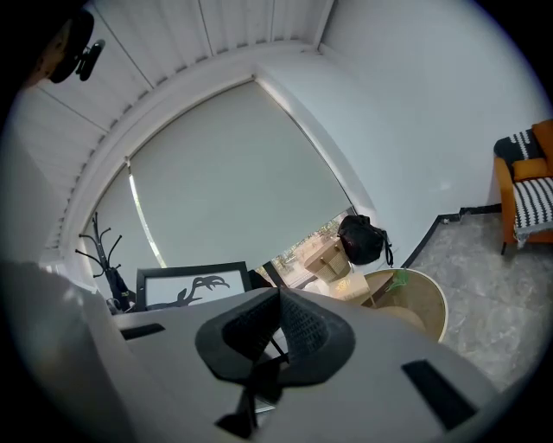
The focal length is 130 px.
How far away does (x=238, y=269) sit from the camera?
25.9 centimetres

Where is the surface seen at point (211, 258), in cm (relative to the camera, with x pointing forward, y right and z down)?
(102.1, -56.6, 29.9)

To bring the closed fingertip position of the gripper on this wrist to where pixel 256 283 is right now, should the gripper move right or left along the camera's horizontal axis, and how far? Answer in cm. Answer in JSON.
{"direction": "left", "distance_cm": 16.0}

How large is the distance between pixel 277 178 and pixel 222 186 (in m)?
0.478

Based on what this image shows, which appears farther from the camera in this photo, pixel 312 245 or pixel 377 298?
pixel 312 245

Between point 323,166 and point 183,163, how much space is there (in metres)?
1.323

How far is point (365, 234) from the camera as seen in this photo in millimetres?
780

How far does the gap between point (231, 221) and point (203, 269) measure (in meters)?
0.868

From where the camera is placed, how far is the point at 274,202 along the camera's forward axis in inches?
42.38

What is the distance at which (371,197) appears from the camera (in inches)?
35.66

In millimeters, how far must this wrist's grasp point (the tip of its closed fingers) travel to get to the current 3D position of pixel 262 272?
1058

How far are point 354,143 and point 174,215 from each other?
166.9 centimetres

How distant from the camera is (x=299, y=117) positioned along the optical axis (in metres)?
1.059

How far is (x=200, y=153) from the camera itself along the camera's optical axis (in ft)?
3.431

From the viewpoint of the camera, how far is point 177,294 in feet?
0.555

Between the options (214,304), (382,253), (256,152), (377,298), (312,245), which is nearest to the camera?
(214,304)

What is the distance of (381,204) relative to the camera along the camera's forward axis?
912 millimetres

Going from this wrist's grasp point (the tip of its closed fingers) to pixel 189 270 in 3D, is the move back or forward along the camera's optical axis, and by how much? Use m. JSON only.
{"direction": "forward", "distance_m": 0.097}

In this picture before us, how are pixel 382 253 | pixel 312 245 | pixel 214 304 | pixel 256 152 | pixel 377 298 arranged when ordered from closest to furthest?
pixel 214 304 → pixel 377 298 → pixel 382 253 → pixel 256 152 → pixel 312 245

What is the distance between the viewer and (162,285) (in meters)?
0.163

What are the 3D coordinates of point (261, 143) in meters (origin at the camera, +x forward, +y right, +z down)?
(1.090, -0.154, -0.730)

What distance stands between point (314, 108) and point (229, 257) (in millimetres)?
1471

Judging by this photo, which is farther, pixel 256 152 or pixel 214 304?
pixel 256 152

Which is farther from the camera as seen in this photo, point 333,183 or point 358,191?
point 333,183

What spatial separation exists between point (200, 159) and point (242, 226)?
74.4cm

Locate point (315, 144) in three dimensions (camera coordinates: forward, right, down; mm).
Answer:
(1127, 360, -748)

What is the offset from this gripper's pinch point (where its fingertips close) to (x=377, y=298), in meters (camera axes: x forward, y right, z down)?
(0.489, 0.585, 0.391)
